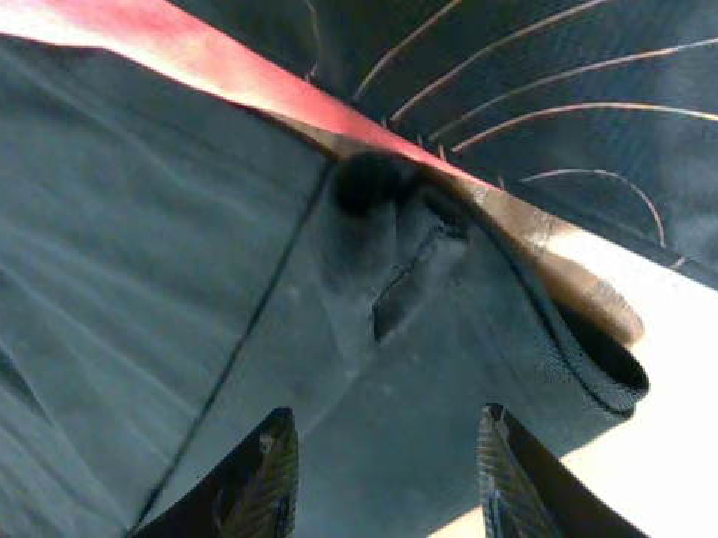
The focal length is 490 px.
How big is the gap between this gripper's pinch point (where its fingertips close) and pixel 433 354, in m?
0.057

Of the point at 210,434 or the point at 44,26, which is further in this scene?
the point at 210,434

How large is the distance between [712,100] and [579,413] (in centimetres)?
8.5

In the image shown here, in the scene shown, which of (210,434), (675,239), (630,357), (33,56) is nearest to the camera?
(675,239)

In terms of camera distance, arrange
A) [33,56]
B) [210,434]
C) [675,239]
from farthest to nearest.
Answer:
[210,434]
[33,56]
[675,239]

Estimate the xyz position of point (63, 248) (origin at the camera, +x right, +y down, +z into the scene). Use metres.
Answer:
(-0.130, -0.009, 0.221)

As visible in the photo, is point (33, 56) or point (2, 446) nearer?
point (33, 56)

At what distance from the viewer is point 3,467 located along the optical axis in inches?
16.59

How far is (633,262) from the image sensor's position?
10.9cm

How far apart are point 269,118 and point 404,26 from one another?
1.97 inches

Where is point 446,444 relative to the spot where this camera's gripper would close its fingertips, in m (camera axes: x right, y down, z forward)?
(0.025, 0.025, 0.068)

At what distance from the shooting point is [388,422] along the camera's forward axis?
0.564 ft

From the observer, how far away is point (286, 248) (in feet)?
0.520

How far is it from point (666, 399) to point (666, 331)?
0.021 meters

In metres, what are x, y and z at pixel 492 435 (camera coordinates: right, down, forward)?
(0.023, 0.029, 0.083)

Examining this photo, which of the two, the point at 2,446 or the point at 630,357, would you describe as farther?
the point at 2,446

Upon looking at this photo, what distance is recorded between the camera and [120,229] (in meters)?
0.196

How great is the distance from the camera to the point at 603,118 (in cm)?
9.5

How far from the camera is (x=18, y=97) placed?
0.618 ft

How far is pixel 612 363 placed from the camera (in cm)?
12.2

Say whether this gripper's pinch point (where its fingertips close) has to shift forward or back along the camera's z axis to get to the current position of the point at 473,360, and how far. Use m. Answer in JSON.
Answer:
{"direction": "forward", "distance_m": 0.047}

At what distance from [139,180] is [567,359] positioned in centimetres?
15.3

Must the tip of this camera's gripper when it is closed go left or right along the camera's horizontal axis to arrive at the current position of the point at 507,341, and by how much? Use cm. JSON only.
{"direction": "right", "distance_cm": 3.6}

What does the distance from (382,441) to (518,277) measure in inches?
3.51

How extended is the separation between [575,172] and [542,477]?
0.210 ft

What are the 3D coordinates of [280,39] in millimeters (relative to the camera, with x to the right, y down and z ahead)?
(-19, -57, 120)

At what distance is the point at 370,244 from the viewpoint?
139 millimetres
